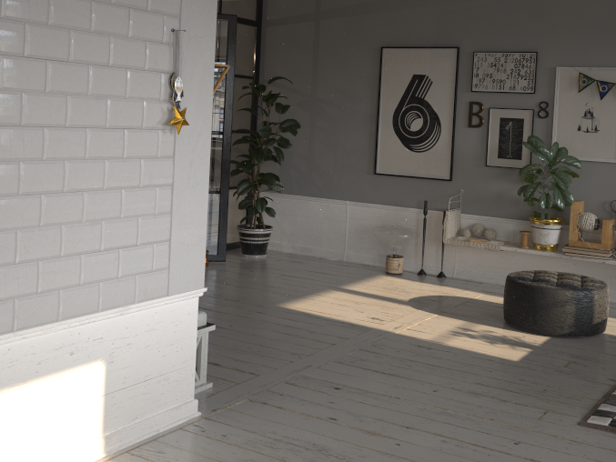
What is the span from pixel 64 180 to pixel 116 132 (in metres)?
0.30

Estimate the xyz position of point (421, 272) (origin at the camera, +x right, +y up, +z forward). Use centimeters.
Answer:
(105, -38, 746)

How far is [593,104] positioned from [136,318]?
15.1 ft

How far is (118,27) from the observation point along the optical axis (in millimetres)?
3134

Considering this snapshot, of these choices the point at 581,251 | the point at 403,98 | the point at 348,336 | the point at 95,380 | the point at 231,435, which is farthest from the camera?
the point at 403,98

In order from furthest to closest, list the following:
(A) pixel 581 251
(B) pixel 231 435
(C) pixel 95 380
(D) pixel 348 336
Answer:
(A) pixel 581 251
(D) pixel 348 336
(B) pixel 231 435
(C) pixel 95 380

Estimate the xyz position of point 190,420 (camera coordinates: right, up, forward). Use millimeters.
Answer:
(-524, -849, 3795)

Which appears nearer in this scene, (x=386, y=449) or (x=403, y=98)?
(x=386, y=449)

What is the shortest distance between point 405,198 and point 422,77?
1.16 metres

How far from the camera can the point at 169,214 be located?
3524 mm

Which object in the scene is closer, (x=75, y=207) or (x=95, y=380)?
(x=75, y=207)

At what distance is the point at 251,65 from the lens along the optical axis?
8.35 metres

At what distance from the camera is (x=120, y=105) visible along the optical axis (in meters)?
3.20

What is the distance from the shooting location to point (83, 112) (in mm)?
3052

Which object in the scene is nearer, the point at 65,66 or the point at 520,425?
the point at 65,66

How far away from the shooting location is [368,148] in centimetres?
781

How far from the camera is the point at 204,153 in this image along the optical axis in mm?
3651

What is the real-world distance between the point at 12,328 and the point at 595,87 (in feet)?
17.1

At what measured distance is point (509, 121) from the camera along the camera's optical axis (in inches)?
275

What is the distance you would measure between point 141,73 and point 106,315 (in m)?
0.97

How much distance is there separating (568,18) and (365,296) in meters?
2.93

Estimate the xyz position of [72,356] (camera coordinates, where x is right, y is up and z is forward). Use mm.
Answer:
(-894, -470, 3212)

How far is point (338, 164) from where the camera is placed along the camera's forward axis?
8022mm
